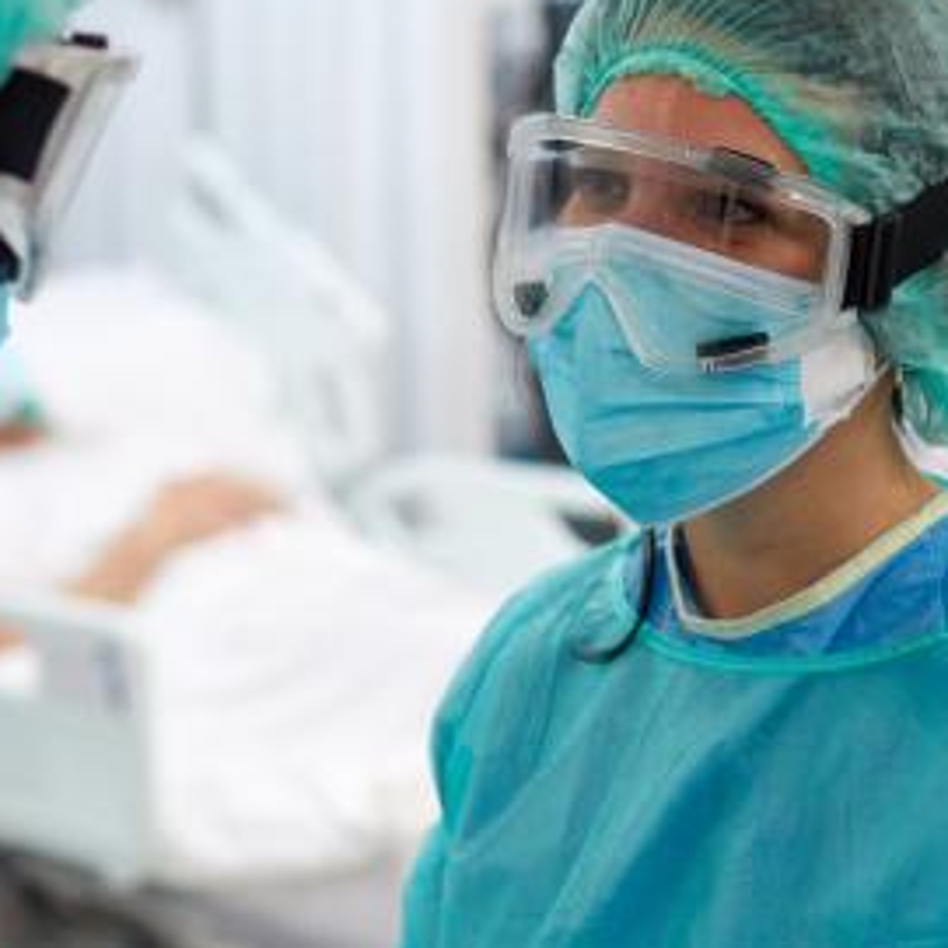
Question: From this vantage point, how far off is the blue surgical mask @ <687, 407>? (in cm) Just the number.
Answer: 181

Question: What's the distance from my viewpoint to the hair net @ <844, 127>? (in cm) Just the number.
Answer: 177

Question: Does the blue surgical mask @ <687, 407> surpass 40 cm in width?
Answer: No.

